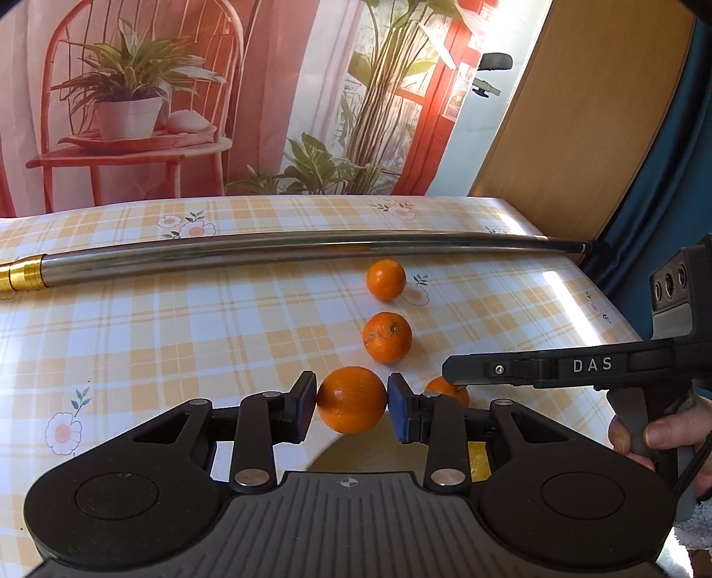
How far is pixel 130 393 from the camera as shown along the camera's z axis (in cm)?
18.1

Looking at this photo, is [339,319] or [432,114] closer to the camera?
[339,319]

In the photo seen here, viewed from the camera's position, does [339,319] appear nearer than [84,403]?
No

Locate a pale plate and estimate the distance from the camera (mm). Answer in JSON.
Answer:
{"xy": [356, 460], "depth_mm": 180}

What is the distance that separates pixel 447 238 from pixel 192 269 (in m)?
0.276

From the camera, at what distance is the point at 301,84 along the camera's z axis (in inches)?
21.50

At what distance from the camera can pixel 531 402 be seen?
0.862 ft

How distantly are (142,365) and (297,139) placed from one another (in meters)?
0.584

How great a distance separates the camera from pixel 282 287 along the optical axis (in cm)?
28.7

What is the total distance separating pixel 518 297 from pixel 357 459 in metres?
0.296

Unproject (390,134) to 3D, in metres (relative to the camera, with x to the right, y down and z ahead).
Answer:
(0.091, -0.372, 0.675)

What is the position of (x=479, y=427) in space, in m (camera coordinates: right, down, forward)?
(0.039, 0.038, 0.090)

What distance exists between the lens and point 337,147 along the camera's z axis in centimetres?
67.3

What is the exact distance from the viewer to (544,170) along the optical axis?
0.578 metres

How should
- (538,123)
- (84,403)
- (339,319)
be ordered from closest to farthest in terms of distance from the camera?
(84,403)
(339,319)
(538,123)

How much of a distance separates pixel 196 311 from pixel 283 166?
1.724ft

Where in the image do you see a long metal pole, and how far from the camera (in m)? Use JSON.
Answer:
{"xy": [267, 258], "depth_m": 0.291}

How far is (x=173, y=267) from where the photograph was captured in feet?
0.851

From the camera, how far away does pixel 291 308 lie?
0.273m
